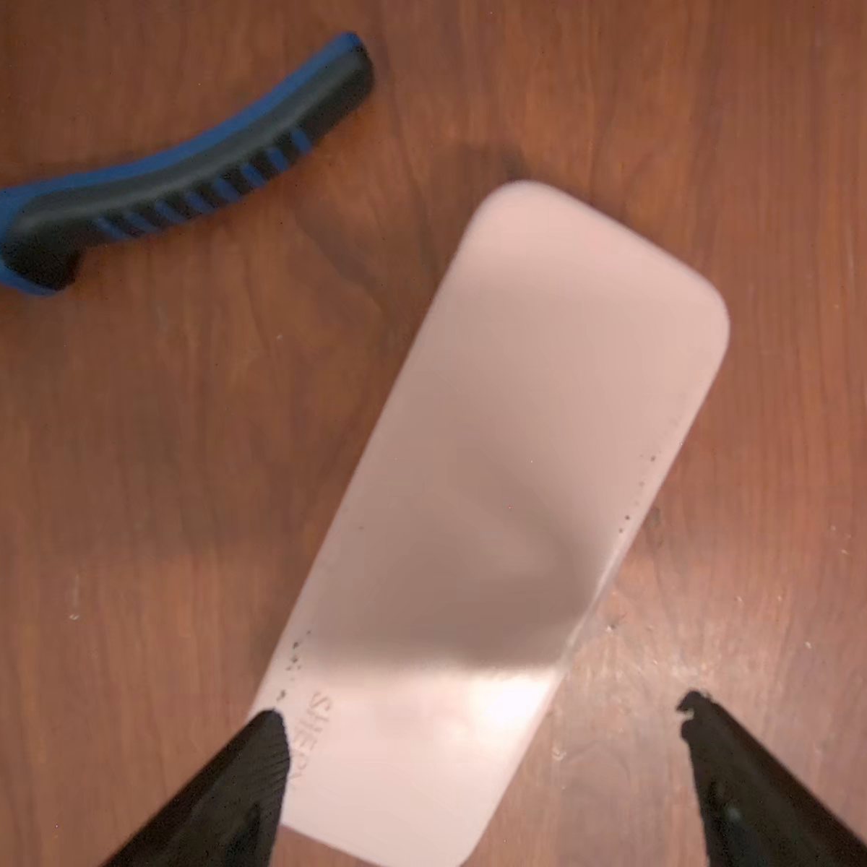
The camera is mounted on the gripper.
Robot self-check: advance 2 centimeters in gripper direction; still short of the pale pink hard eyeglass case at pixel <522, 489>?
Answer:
Yes
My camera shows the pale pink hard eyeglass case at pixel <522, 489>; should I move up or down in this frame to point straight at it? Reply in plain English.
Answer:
Looks like up.
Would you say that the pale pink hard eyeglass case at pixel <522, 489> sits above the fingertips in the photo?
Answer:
Yes.
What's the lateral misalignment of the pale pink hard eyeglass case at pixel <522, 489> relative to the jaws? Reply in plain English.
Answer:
Roughly 0.6 centimeters to the right for the pale pink hard eyeglass case at pixel <522, 489>.
